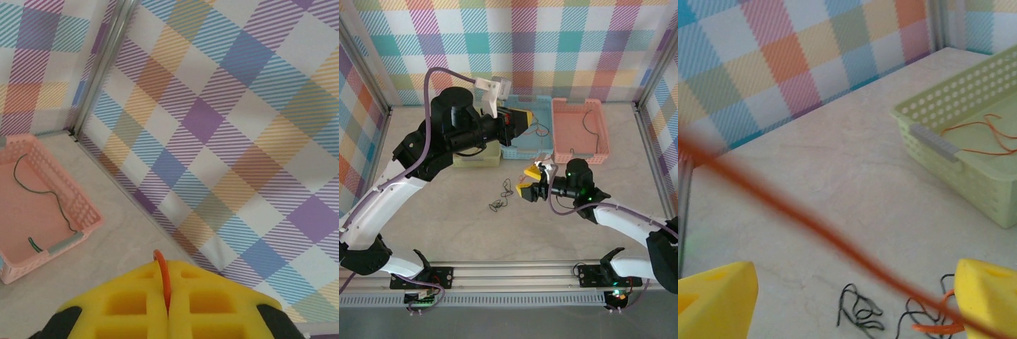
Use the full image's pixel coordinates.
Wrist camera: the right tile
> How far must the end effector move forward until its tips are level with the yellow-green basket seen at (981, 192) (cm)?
18.2 centimetres or so.
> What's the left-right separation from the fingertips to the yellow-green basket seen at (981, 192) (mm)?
Roughly 134 millimetres right.
